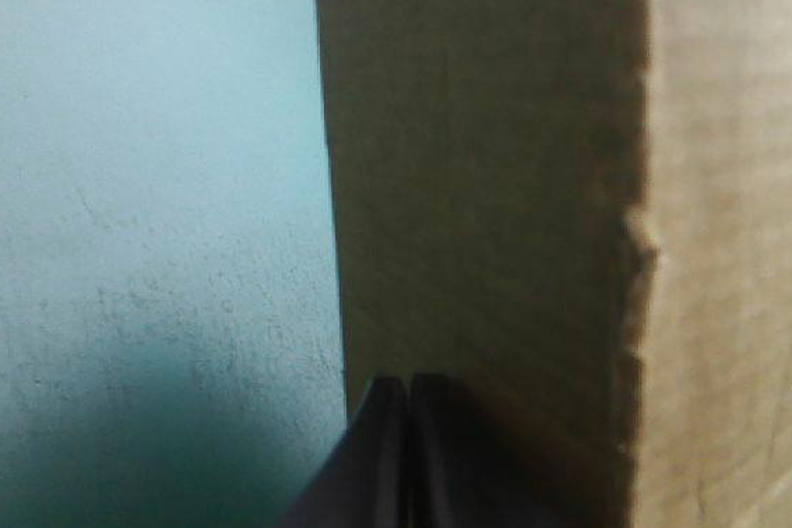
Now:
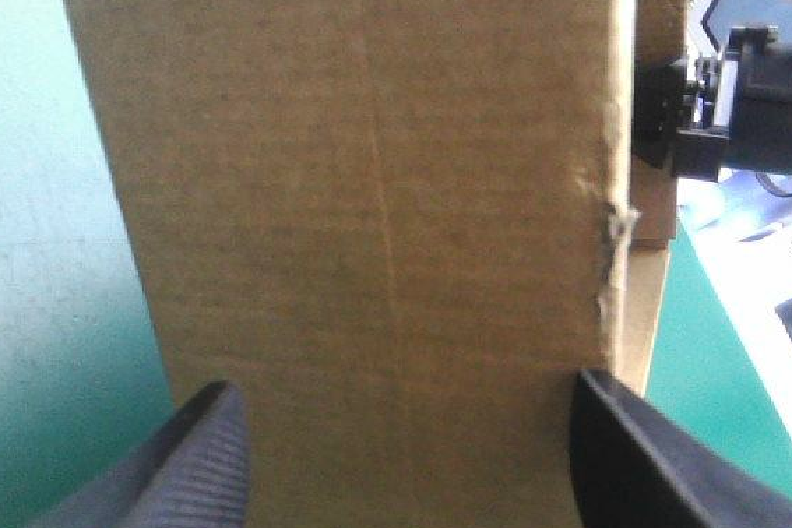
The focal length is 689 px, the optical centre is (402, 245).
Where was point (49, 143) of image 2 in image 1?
[18, 206]
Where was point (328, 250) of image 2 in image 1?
moved
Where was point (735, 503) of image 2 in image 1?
on the gripper
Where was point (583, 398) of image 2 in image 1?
on the gripper
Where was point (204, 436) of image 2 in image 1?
on the gripper
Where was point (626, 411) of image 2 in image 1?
on the gripper
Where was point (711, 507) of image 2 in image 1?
on the gripper
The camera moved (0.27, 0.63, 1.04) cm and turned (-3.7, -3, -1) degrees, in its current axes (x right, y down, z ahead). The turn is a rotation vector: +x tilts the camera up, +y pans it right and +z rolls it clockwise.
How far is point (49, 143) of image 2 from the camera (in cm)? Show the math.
Same point in image 1: (18, 206)
Lens distortion: small
Corrected for the turn = (18, 206) rotated by (3.7, 3, 1) degrees = (63, 157)
Parallax in x = 63 − 49 = 14 px
Pixels from centre = 63 − 402 = -339 px
Depth = (focal length × move right − pixels from centre × move ahead) ÷ parallax = (689 × 0.27 − (-339) × 1.04) ÷ 14 = (186.03 − (-352.56)) ÷ 14 = 538.59 ÷ 14 = 38.5 cm
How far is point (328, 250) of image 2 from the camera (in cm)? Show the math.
Same point in image 1: it moved, so can't triangulate
Depth ≈ 12.3 cm
